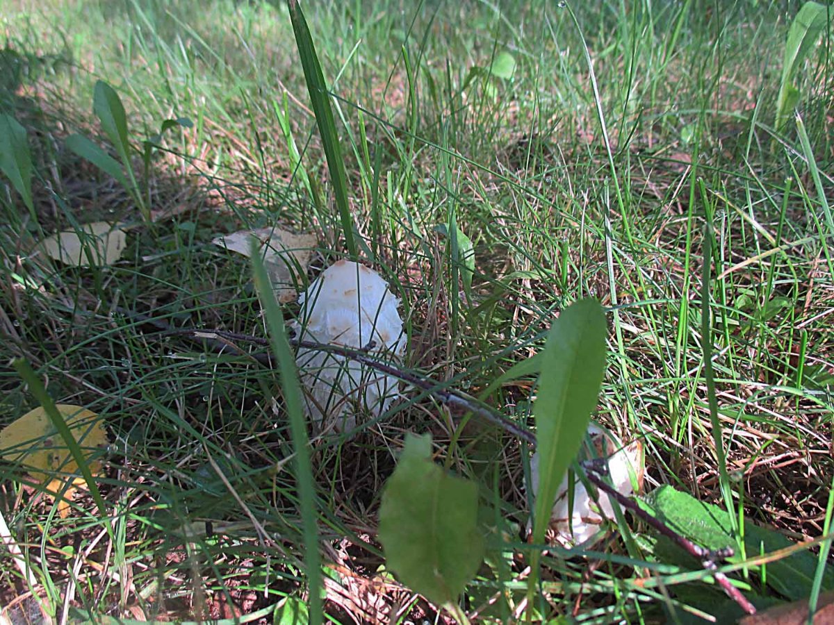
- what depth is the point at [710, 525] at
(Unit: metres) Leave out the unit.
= 0.31
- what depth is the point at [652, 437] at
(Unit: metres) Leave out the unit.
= 0.37
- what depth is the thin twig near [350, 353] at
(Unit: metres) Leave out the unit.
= 0.36
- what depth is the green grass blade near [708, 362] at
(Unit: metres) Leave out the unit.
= 0.29
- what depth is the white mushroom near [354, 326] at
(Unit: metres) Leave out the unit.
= 0.40
